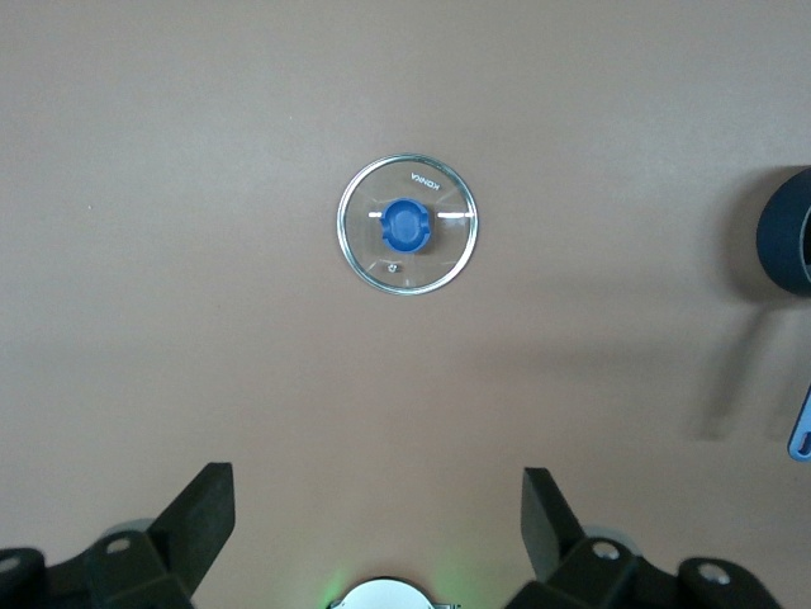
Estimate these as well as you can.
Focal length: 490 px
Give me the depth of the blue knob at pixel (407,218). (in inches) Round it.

22in.

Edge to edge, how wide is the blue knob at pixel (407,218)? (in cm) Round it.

5cm.

